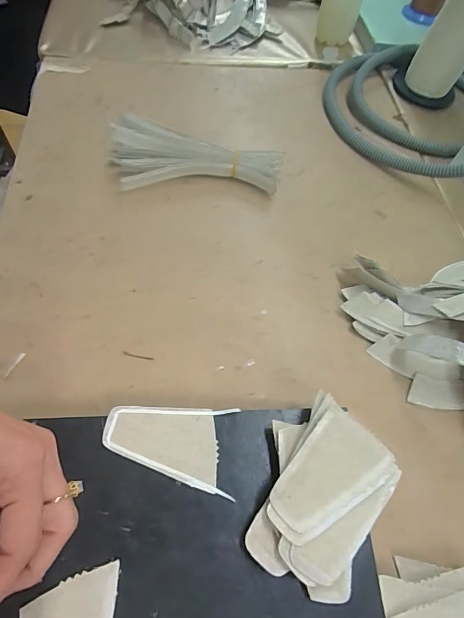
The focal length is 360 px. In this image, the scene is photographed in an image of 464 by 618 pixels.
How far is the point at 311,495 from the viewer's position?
23.7 cm

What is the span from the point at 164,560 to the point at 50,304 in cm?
23.9

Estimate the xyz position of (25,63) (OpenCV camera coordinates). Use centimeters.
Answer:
(-41.9, -49.9, 73.3)

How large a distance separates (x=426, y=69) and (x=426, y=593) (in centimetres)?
61.5

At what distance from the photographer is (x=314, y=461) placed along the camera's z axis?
0.248m

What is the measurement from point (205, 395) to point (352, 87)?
49.1 cm

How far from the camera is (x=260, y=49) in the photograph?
564 millimetres

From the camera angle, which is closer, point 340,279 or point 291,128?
point 340,279

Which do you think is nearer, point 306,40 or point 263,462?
point 263,462

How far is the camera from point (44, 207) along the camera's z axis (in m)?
0.406

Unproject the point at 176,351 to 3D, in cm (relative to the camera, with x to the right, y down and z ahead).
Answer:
(-5.1, 3.9, 33.3)

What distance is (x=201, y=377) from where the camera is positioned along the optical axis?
32.3 cm

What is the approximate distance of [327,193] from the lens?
0.442m

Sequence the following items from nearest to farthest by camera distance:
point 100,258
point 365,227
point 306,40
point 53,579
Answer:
point 53,579 → point 100,258 → point 365,227 → point 306,40

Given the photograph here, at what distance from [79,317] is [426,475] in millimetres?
334

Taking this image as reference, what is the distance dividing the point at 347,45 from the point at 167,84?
1.008 feet

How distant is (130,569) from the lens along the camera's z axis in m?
0.234

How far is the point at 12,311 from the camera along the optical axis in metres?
0.336

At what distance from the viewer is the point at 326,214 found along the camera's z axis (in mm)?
427

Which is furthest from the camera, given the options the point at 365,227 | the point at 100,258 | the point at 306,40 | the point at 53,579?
the point at 306,40

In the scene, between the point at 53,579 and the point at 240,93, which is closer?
the point at 53,579

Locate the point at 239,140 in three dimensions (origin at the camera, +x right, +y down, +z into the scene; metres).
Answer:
(0.010, -0.219, 0.470)

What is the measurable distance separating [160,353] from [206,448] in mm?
99
